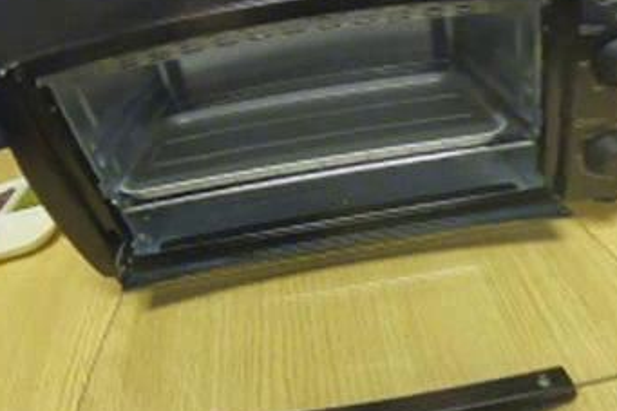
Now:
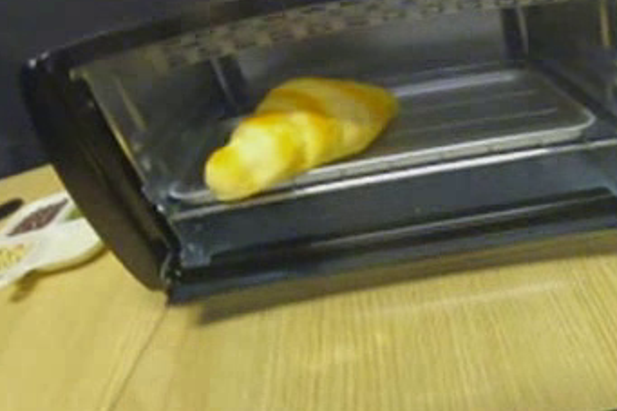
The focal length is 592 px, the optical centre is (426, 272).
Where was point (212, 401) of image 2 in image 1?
[168, 376]
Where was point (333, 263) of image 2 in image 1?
[270, 250]
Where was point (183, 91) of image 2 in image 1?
[132, 90]
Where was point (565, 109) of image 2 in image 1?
[480, 114]
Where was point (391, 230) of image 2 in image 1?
[322, 221]
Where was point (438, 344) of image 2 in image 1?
[365, 323]
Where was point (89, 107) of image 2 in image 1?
[52, 112]
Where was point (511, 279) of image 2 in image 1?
[428, 265]
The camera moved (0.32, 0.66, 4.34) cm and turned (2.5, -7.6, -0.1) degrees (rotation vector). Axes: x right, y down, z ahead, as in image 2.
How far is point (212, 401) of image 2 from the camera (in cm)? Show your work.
In image 1: (168, 376)
Lens distortion: too large to triangulate
Depth by eye ~ 27.8 cm
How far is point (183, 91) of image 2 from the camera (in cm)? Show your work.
In image 1: (132, 90)
Lens distortion: too large to triangulate
Depth by eye ~ 37.7 cm
